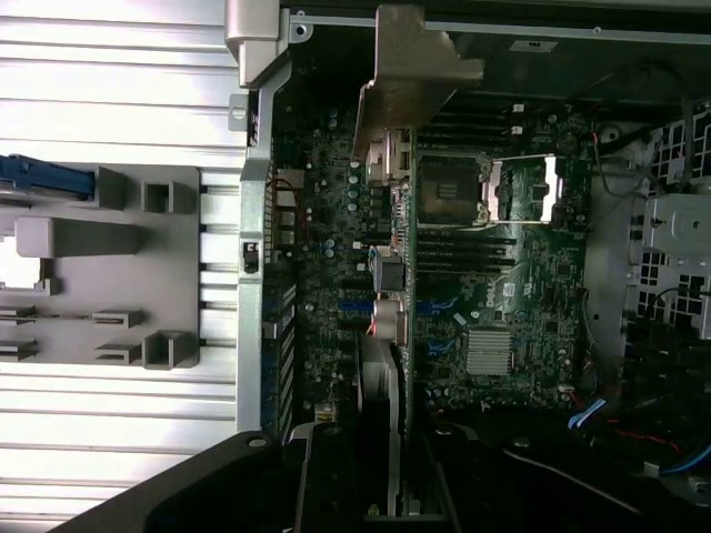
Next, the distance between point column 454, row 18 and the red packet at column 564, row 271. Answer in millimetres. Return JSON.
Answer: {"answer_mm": null}
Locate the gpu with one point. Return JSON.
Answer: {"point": [389, 332]}
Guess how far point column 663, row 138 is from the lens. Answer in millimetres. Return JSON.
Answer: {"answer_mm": 418}
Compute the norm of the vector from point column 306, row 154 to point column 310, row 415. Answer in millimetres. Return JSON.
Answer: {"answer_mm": 260}
